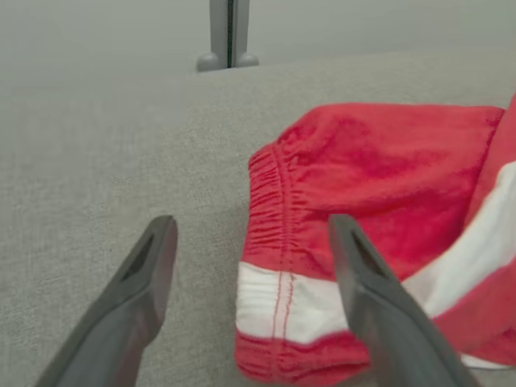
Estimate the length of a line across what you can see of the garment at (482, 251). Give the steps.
Physical size ~ 12.4 cm
Edge pixels: (451, 106), (507, 365)
Size in pixels = sqrt((507 - 451)**2 + (365 - 106)**2) = 265 px
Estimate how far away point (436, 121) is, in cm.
18.4
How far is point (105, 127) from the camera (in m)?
0.279
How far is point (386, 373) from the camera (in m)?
0.071
